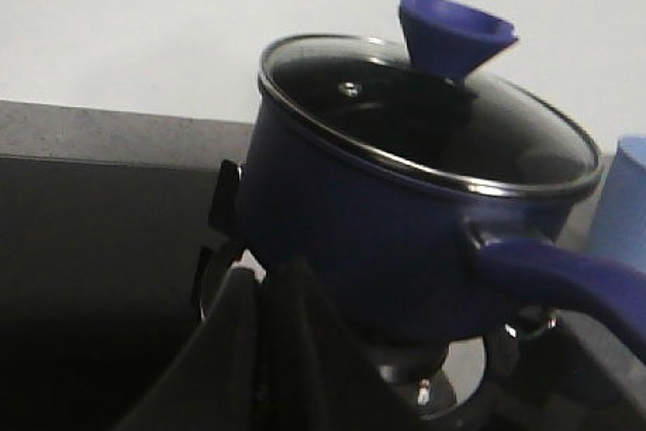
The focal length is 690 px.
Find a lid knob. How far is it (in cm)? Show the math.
Pixel: (453, 38)
Edges: (403, 26), (496, 54)
Apparent size = √((496 - 403)² + (54 - 26)²) = 97 px
Real size ≈ 4.2 cm
Distance = focal length × real size / apparent size = 690 × 4.2 / 97 = 29.9 cm
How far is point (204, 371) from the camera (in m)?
0.08
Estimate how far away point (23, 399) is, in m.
0.31
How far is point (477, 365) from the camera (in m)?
0.38
